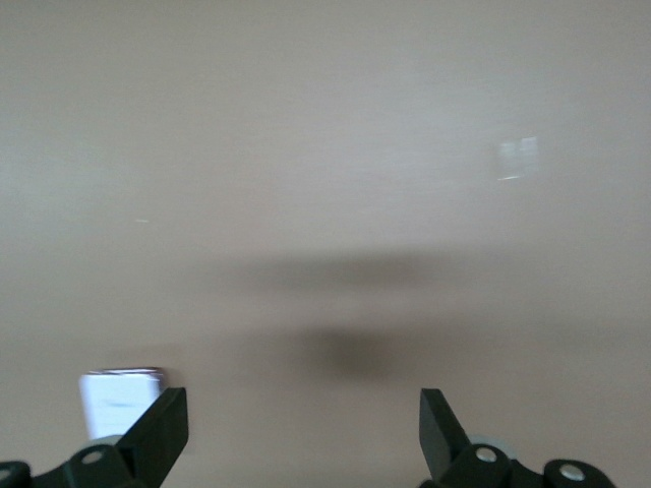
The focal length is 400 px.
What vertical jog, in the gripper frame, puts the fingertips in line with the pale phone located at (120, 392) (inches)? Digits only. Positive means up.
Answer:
-3.4
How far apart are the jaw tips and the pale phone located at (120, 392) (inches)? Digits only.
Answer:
10.8
